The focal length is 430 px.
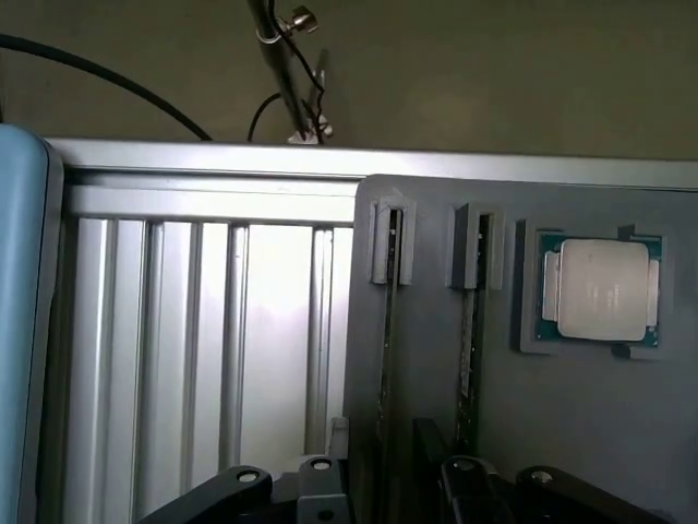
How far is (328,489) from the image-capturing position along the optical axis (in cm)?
8.7

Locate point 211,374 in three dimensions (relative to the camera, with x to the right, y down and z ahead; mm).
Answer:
(-64, 51, 201)

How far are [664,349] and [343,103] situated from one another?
39.50 inches

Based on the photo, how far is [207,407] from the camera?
20.1 cm

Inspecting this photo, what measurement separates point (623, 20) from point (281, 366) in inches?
52.91

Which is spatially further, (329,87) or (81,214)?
(329,87)

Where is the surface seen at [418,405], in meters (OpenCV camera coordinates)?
(0.031, 0.061, 0.189)

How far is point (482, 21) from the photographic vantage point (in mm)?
1089

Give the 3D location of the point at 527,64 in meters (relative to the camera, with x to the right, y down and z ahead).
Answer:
(0.456, -0.514, 1.083)

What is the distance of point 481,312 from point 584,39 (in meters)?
1.225

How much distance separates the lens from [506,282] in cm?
19.0

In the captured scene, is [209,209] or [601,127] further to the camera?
[601,127]

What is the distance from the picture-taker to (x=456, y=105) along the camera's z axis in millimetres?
1073

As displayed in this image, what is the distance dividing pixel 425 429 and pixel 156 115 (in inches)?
45.29

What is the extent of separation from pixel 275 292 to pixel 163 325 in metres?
0.055

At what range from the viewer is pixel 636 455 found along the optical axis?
19.0 centimetres

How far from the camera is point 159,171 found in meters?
0.203

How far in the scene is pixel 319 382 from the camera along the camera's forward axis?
0.668ft

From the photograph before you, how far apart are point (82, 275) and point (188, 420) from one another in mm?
85

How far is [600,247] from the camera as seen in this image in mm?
180
